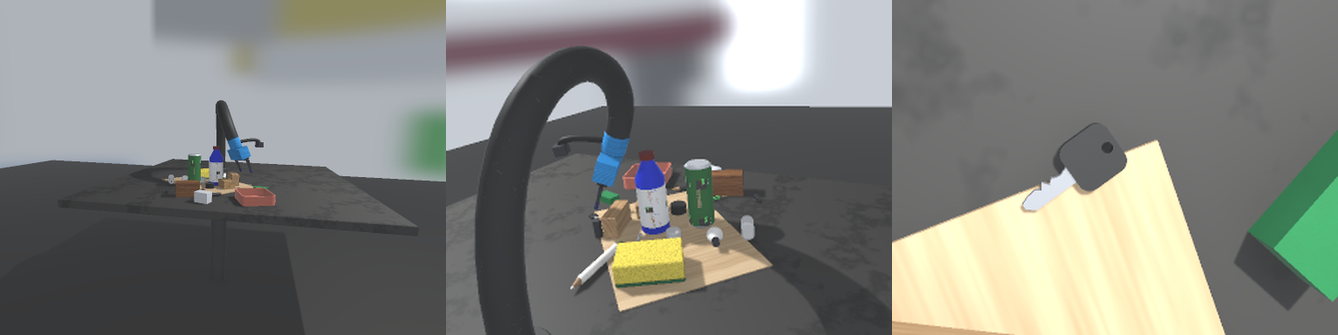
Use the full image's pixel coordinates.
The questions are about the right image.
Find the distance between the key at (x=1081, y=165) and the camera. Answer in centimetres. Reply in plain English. Estimated at 16.3 cm.
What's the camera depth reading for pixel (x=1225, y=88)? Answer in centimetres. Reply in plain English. It's roughly 17.4 cm from the lens.
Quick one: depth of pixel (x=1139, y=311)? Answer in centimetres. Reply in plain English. 18.1 cm, roughly.
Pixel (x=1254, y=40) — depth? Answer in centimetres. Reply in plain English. Depth: 17.3 cm.
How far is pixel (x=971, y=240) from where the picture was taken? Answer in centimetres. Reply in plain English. It's 16.3 cm away.
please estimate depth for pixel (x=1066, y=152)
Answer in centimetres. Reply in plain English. It's 16.1 cm away.
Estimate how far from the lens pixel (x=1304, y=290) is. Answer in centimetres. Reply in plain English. Looks like 19.6 cm.
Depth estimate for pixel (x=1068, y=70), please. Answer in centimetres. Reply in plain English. Maybe 16.1 cm.
